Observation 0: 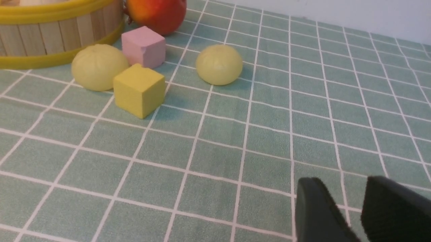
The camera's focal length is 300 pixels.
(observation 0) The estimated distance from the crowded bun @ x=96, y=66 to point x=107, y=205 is 14.7 centimeters.
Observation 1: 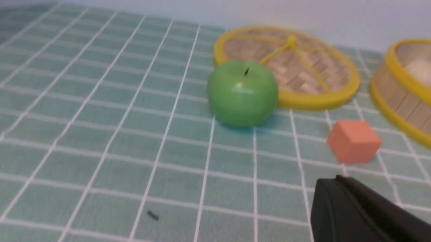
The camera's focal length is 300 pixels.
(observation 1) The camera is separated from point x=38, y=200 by 23.7 centimeters.
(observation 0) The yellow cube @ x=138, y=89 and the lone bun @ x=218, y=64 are 10.1 centimeters apart.
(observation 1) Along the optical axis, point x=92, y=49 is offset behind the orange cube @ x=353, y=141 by 10.8 centimeters.
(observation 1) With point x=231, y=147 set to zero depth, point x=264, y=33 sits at 15.0 centimeters.
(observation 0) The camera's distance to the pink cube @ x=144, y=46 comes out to 34.2 centimeters.
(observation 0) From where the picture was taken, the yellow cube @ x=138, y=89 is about 28.6 centimeters away.
